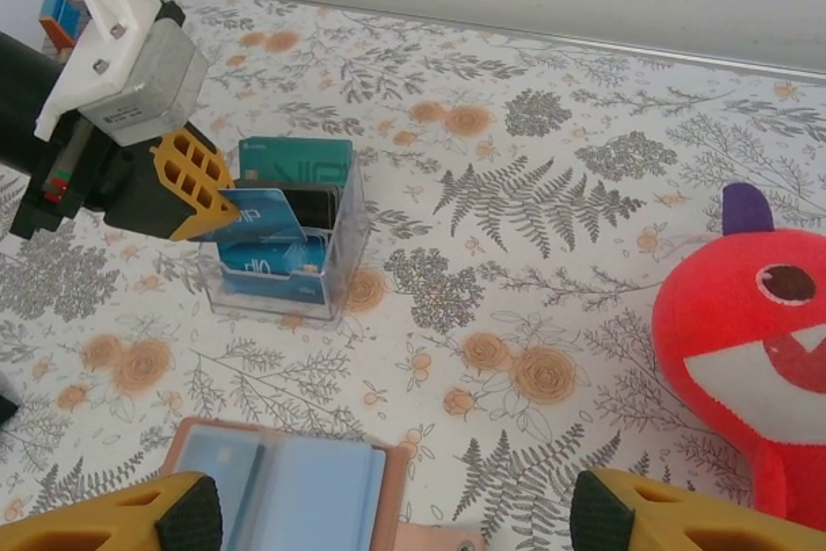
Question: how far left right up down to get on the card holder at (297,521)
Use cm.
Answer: left: 5.6 cm and down: 17.9 cm

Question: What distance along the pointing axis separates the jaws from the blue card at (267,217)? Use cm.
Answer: 25.8 cm

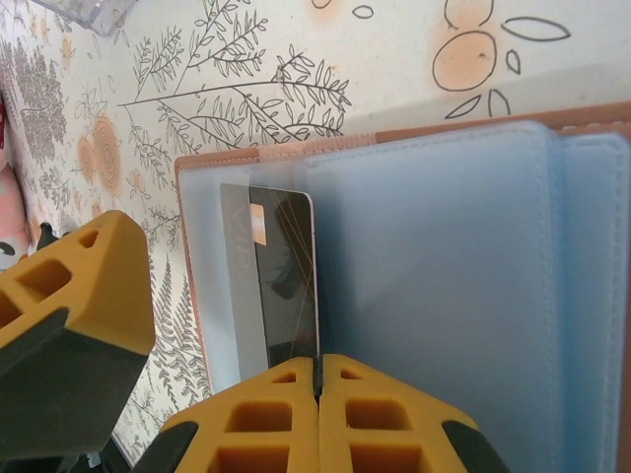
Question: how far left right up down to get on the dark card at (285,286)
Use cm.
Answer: left: 0.9 cm and up: 1.2 cm

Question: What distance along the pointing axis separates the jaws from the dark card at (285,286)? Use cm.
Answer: 2.2 cm

